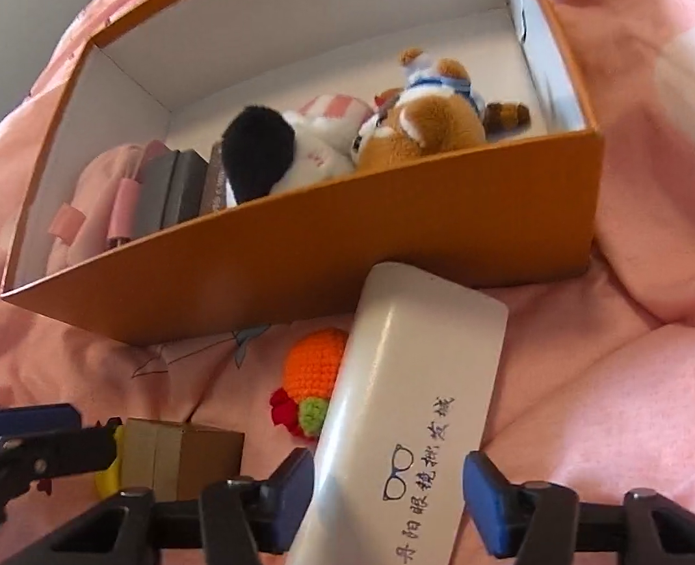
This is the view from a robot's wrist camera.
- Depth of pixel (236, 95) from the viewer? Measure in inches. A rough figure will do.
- ~15 in.
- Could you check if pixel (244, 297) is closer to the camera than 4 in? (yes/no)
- No.
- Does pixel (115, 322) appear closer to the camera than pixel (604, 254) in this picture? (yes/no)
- No.
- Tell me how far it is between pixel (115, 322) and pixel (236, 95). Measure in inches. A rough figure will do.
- ~8 in.
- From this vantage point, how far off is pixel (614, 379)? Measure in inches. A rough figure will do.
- ~7 in.
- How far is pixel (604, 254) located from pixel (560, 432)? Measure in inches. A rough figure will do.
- ~3 in.
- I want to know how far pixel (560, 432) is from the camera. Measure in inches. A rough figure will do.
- ~7 in.
